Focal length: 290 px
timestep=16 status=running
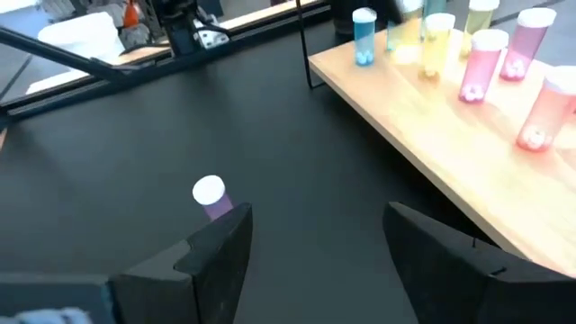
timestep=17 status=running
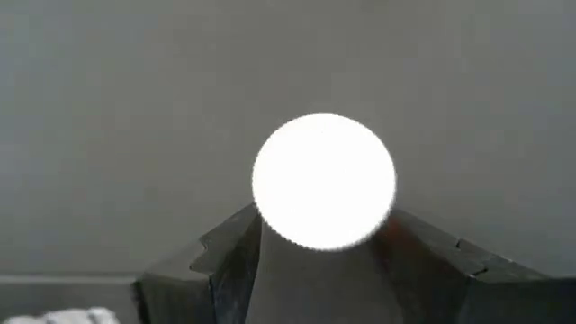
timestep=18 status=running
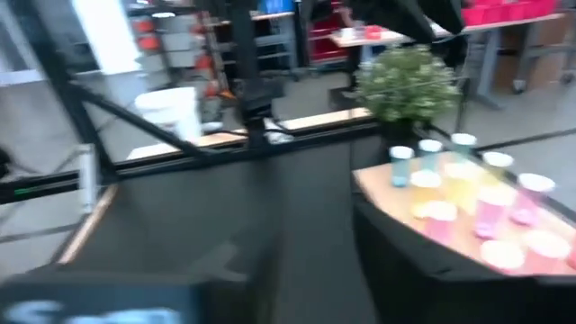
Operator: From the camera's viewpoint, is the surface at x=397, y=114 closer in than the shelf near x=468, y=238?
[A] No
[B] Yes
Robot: A
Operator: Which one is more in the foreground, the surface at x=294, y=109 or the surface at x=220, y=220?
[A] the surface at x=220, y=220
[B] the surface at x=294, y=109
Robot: A
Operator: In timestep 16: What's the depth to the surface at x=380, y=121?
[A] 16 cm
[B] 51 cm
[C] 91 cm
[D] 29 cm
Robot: D
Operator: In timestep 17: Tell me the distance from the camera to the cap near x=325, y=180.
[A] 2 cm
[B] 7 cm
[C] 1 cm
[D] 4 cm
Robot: B
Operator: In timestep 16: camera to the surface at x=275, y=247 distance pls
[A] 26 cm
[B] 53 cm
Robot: A
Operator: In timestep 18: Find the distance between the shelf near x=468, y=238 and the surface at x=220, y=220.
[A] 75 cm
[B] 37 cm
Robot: B
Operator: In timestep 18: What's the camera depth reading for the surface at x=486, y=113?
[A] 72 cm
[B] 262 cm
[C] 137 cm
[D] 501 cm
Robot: B
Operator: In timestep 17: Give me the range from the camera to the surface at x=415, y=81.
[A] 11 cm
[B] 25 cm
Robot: A
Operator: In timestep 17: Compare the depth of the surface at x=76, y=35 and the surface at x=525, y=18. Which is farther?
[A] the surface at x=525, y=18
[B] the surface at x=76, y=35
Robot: B
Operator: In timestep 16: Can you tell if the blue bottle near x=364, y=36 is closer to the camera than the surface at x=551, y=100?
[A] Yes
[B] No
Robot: B
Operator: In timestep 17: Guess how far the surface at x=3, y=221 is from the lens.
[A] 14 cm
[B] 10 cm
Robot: A
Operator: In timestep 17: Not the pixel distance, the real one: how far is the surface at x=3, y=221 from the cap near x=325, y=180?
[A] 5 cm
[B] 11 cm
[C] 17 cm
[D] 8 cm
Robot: C
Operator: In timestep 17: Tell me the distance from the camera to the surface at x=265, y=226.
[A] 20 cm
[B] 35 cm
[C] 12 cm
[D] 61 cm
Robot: C
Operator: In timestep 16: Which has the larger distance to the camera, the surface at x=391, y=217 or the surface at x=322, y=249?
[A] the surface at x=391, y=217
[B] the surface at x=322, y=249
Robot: B
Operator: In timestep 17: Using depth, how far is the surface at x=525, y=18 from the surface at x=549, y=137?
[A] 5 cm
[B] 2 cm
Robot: A
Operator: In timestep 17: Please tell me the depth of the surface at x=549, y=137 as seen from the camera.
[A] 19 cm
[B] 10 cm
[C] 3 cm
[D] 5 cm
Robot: B
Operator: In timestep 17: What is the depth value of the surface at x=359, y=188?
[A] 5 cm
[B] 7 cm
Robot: B
